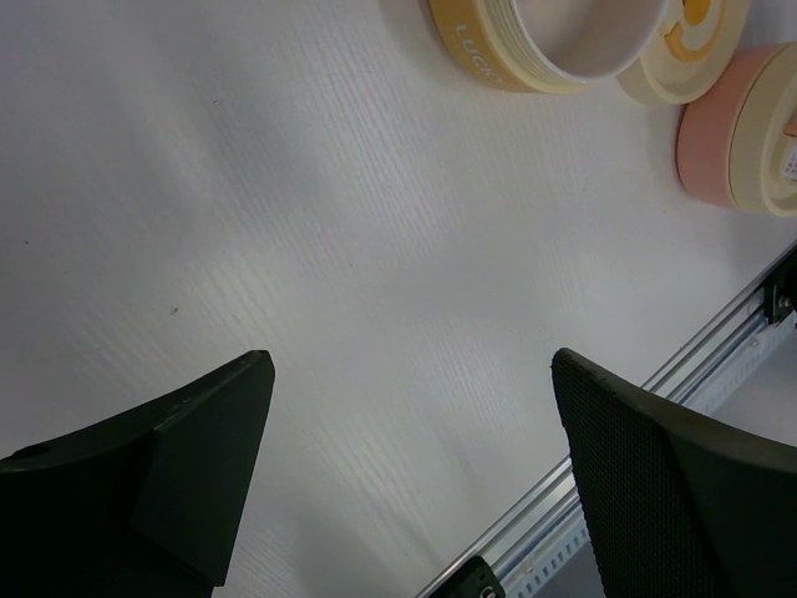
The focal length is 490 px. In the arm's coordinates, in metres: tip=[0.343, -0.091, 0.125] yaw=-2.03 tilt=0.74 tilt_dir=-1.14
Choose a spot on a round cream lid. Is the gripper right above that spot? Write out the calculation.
Round cream lid: pixel (685, 59)
Spot straight below the gripper: (297, 276)
Gap right in the image ≈ 0.267 m
Gap up in the image ≈ 0.113 m
Image right, in the arm's axes = (cos(yaw), sin(yaw)) = (cos(-2.03), sin(-2.03)) = (-0.443, -0.896)
Image up, in the arm's axes = (-sin(yaw), cos(yaw)) = (0.896, -0.443)
Move = gap right · image right + gap up · image up = 0.267 · (-0.443, -0.896) + 0.113 · (0.896, -0.443) = (-0.017, -0.289) m
New position = tip + move = (0.343, -0.091) + (-0.017, -0.289) = (0.326, -0.380) m
Distance to move = √((-0.017)² + (-0.289)²) = 0.289 m
Lined up (within 0.02 m)? 0.289 ≥ 0.02, so no
